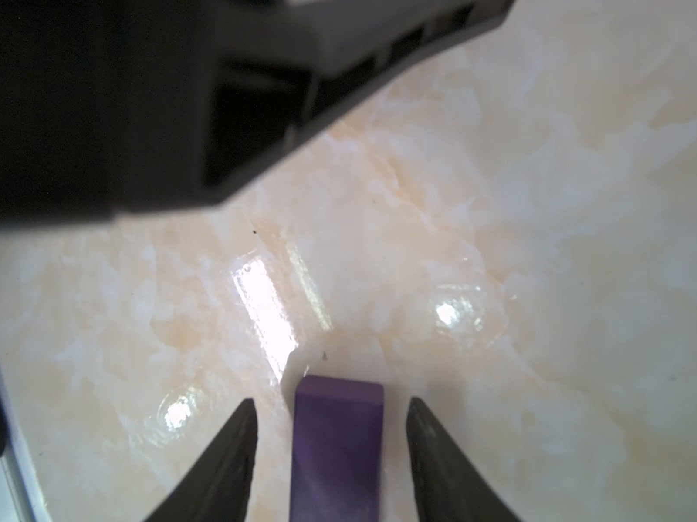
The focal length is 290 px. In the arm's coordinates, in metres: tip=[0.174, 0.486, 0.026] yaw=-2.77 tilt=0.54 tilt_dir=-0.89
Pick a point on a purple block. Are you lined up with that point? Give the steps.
Purple block: at (336, 451)
Spot straight below the gripper: (332, 416)
Error right in the picture ≈ 0.002 m
Error up in the picture ≈ -0.008 m
Picture right, in the arm's axes = (cos(yaw), sin(yaw)) = (cos(-2.77), sin(-2.77)) = (-0.932, -0.363)
Picture up, in the arm's axes = (-sin(yaw), cos(yaw)) = (0.363, -0.932)
Move = error right · picture right + error up · picture up = 0.002 · (-0.932, -0.363) + (-0.008) · (0.363, -0.932) = (-0.005, 0.007) m
Goal = tip + move = (0.174, 0.486) + (-0.005, 0.007) = (0.169, 0.493) m
Length of the move = √((-0.005)² + 0.007²) = 0.009 m
Lined up (within 0.02 m)? 0.009 < 0.02, so yes
